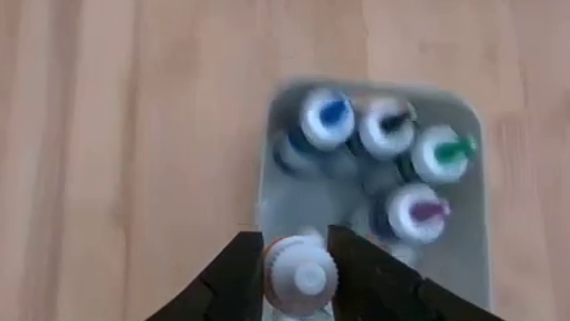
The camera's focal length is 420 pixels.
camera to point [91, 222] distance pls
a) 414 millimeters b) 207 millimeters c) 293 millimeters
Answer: c) 293 millimeters
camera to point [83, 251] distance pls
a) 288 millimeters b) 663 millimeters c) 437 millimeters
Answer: a) 288 millimeters
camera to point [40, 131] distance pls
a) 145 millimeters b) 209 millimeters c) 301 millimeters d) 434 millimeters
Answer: c) 301 millimeters
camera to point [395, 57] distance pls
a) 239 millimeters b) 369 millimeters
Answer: b) 369 millimeters
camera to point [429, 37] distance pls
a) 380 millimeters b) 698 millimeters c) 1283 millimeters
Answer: a) 380 millimeters
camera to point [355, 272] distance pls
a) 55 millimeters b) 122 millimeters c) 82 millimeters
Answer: c) 82 millimeters
